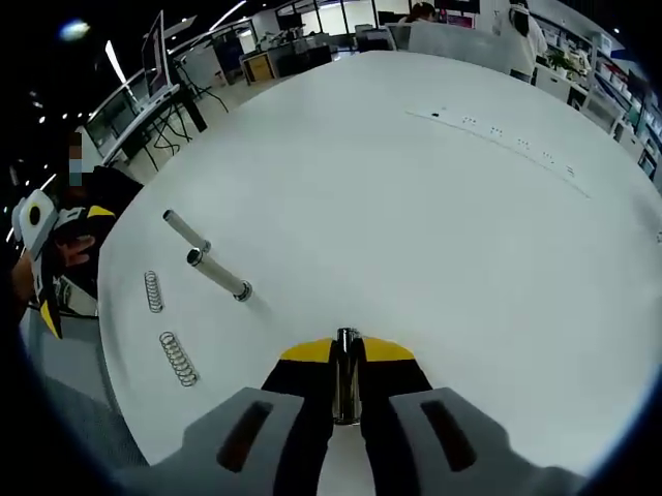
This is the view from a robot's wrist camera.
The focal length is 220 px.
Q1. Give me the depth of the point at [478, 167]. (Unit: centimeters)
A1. I'd estimate 18.5cm.

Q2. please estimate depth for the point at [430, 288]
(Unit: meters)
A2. 0.133m from the camera.

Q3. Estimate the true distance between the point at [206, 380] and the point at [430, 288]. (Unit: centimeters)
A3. Just about 17.8cm.

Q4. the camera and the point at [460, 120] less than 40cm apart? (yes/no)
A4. Yes

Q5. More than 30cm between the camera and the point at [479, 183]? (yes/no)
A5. No

